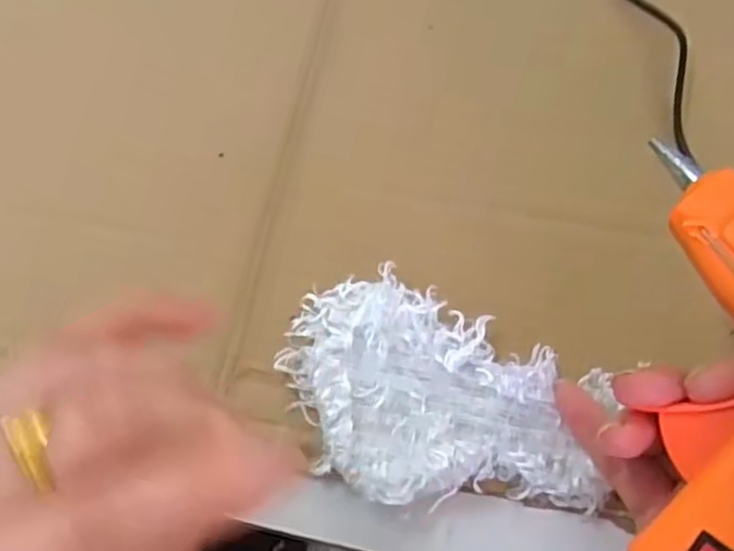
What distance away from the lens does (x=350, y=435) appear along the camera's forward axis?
0.264m

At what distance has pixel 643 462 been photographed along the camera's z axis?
25.0cm

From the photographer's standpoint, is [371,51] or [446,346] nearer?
[446,346]

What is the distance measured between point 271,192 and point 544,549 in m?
0.179

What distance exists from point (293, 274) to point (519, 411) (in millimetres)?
108

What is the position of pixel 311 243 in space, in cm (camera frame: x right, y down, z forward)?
(-2.4, -1.4, 31.5)

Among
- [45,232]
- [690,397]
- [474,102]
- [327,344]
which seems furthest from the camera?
[474,102]

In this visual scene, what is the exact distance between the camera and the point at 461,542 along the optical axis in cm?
26.1

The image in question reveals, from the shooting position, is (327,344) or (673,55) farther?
(673,55)

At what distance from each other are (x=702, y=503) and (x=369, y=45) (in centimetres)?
24.7

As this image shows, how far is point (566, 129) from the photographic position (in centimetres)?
33.9

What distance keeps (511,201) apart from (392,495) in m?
0.144

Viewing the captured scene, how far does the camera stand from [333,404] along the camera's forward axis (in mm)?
265

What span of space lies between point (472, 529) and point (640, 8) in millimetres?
257

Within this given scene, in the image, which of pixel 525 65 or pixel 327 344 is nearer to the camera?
pixel 327 344

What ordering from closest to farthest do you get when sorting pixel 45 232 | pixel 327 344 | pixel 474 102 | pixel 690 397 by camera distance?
pixel 690 397
pixel 327 344
pixel 45 232
pixel 474 102

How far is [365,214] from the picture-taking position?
324mm

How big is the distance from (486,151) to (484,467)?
149 mm

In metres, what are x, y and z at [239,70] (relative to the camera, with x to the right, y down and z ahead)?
(-0.061, -0.098, 0.348)

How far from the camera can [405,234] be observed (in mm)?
323

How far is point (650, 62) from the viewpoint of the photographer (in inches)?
13.46

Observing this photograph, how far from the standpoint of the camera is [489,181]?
0.331 metres

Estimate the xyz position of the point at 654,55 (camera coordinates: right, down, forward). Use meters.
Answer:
(0.134, -0.103, 0.343)
